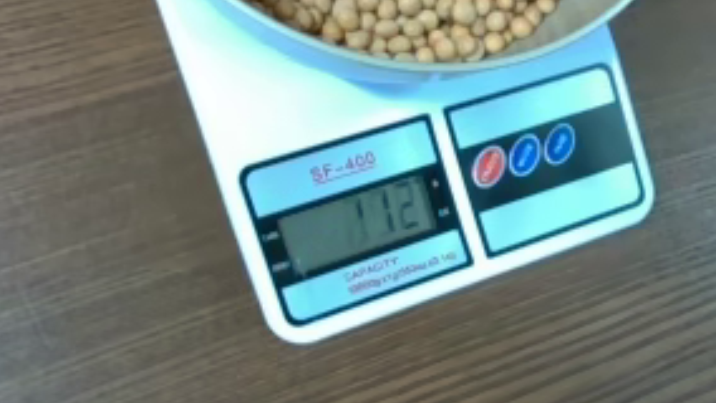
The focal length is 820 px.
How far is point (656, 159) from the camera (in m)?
0.334
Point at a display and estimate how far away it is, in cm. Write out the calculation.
Location: (374, 217)
Edges: (288, 248), (429, 201)
Size in pixels = sqrt((429 - 288)^2 + (248 - 201)^2) = 149 px
True size: about 5.1 cm
Distance = focal length * true size / size in pixels = 820 * 5.1 / 149 = 28.1 cm
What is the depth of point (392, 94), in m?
0.281
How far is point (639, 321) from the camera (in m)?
0.325
